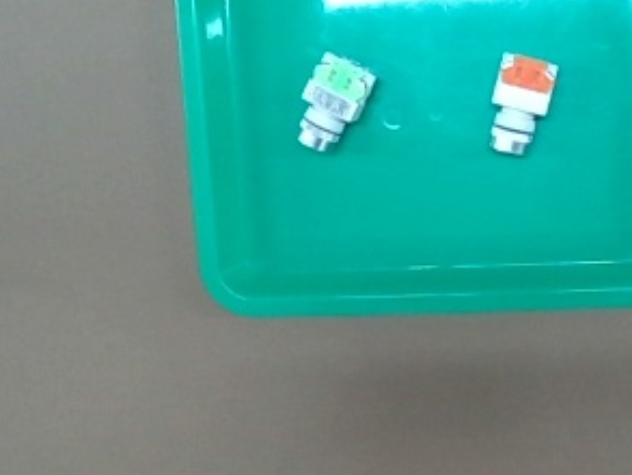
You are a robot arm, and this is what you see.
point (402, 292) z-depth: 57.0 centimeters
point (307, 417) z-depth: 62.9 centimeters
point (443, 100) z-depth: 56.5 centimeters
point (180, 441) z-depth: 65.6 centimeters
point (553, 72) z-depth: 52.1 centimeters
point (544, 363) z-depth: 58.1 centimeters
